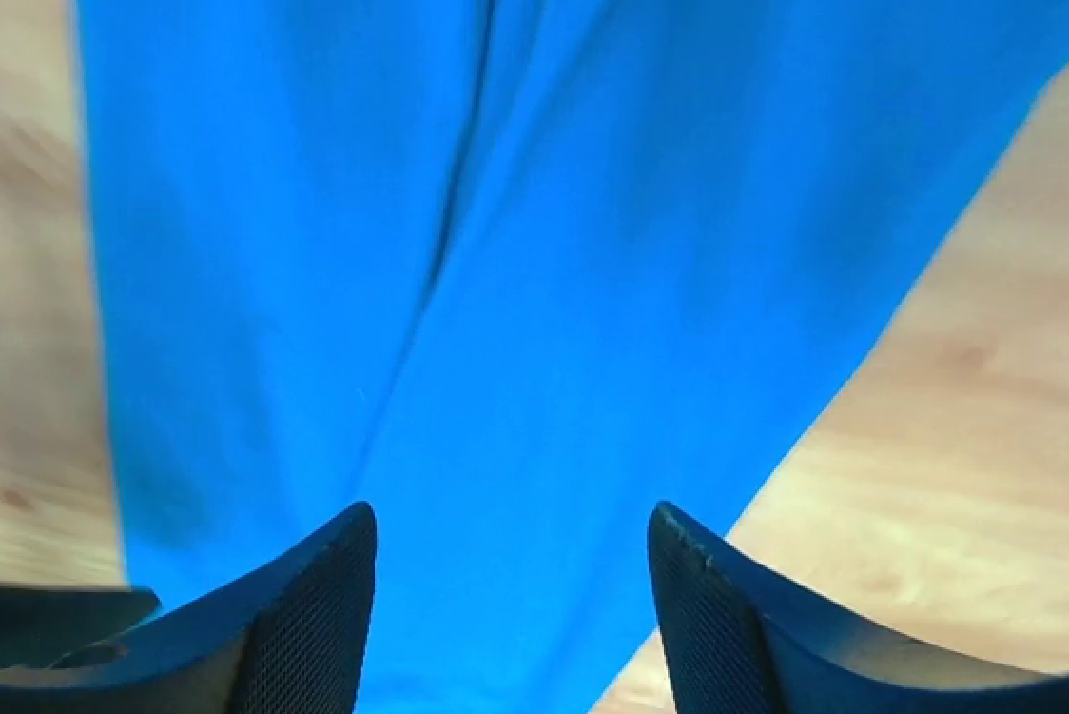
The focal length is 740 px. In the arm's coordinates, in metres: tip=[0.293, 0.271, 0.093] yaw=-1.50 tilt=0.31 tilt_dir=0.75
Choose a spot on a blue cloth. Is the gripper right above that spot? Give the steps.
Blue cloth: at (512, 256)
Where the gripper would land: (570, 332)
Error right in the image ≈ -0.016 m
Error up in the image ≈ 0.022 m
Image right, in the arm's axes = (cos(yaw), sin(yaw)) = (cos(-1.50), sin(-1.50)) = (0.071, -0.997)
Image up, in the arm's axes = (-sin(yaw), cos(yaw)) = (0.997, 0.071)
Move = error right · image right + error up · image up = -0.016 · (0.071, -0.997) + 0.022 · (0.997, 0.071) = (0.021, 0.018) m
Goal = tip + move = (0.293, 0.271) + (0.021, 0.018) = (0.314, 0.289) m
Distance to move = √(0.021² + 0.018²) = 0.028 m
Lined up (within 0.02 m)? 0.028 ≥ 0.02, so no
